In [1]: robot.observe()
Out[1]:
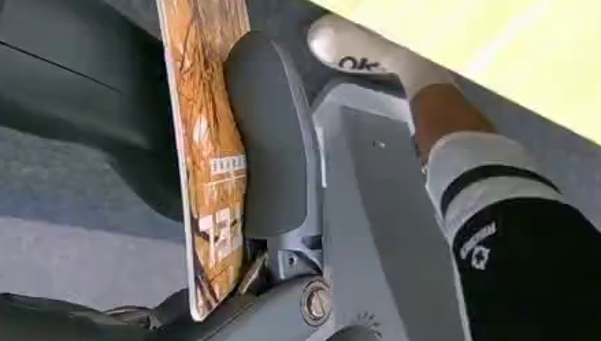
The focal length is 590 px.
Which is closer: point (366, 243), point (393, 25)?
Point (393, 25).

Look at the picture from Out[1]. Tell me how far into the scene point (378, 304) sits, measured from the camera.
Approximately 1.122 m.

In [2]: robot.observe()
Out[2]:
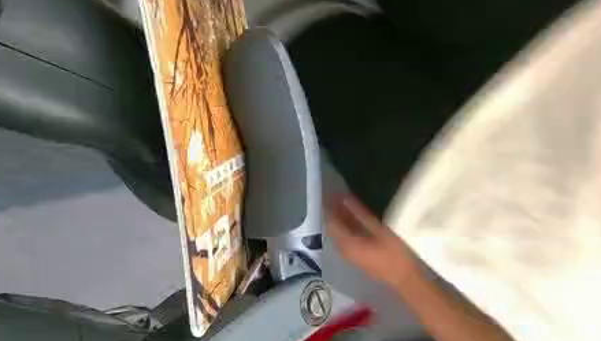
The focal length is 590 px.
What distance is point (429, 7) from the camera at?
Approximately 0.709 m.

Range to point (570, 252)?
Approximately 0.572 m.

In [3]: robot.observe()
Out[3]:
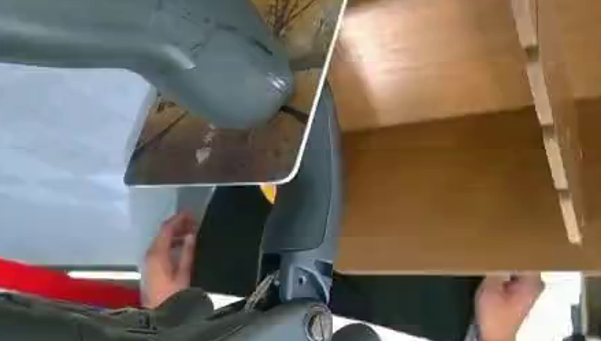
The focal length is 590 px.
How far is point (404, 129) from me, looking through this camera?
Approximately 0.249 m.

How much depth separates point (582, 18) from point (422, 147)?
Approximately 0.050 m.

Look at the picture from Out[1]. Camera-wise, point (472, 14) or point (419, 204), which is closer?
Point (472, 14).

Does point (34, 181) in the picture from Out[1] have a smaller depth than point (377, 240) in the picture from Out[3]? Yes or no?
No.

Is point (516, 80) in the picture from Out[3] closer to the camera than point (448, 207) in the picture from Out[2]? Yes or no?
Yes.

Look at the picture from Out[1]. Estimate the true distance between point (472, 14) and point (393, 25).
Approximately 0.035 m.

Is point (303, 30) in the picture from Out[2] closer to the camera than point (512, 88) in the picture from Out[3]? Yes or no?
No.

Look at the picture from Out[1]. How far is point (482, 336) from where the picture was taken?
Approximately 0.686 m.

